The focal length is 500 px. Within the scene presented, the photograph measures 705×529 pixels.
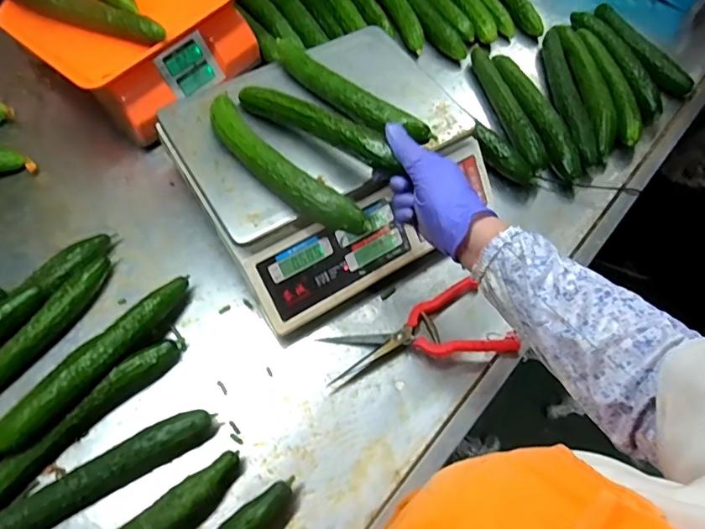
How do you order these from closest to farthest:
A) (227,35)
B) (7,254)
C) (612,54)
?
(7,254)
(227,35)
(612,54)

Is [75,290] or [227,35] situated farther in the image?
[227,35]

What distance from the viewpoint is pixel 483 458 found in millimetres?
284

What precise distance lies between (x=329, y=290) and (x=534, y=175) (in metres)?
0.34

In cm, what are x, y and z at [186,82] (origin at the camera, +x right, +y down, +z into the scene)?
(-23.6, -25.9, 70.7)

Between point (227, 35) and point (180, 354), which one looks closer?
point (180, 354)

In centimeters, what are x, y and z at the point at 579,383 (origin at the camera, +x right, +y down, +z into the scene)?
(18.8, 9.8, 41.0)

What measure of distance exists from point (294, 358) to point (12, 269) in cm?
36.8

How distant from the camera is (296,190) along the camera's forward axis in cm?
50.5

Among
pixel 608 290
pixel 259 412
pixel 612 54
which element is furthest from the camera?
pixel 612 54

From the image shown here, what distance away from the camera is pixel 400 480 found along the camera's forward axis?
521mm

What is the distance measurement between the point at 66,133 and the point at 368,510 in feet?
2.13

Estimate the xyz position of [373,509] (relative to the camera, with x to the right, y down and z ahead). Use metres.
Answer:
(0.021, 0.252, 0.511)

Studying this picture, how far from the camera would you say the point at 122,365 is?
1.744 ft

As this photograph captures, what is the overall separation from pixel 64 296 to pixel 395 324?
0.39m

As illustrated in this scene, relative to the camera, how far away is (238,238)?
1.704 feet

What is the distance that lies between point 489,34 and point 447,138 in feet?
1.15

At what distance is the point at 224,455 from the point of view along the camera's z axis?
0.51 meters

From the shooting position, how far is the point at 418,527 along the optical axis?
254mm

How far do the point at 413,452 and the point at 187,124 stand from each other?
452 mm

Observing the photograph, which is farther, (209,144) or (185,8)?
(185,8)

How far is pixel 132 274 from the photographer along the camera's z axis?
623 millimetres

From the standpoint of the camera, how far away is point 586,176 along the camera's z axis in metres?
0.73
